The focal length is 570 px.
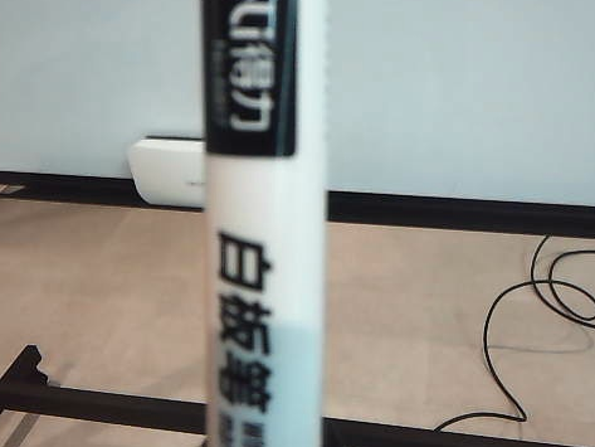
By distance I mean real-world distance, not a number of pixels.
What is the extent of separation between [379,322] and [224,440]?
125.7 cm

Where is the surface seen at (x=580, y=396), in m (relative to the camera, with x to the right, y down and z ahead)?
(0.544, 0.331, 1.084)

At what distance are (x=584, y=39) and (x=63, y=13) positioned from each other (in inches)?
15.44

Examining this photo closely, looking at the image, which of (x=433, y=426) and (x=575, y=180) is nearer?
(x=575, y=180)

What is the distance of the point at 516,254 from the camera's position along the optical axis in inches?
56.13

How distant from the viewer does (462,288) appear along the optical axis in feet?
4.435

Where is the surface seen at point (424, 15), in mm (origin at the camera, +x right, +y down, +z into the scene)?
(89, -145, 395)

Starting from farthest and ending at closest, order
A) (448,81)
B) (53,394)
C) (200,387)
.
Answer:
(200,387) > (53,394) > (448,81)

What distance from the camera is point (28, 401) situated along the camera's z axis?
2.789 feet

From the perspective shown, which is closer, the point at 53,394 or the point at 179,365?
the point at 53,394

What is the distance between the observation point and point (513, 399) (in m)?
1.094

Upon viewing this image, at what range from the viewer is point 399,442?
2.284 feet

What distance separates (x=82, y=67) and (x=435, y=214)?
322 mm

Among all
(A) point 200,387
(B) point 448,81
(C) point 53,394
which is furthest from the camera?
(A) point 200,387

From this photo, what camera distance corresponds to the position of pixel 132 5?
1.460 feet

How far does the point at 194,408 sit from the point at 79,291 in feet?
2.842

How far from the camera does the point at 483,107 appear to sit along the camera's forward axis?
424 millimetres

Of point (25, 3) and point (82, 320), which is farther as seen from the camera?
point (82, 320)

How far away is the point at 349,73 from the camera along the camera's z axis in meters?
0.434

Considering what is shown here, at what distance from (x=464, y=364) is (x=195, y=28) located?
0.953 meters

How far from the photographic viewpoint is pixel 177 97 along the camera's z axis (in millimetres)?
485

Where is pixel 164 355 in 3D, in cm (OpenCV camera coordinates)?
(-29.4, 29.2, 129.5)

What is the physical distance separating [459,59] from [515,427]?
859 millimetres
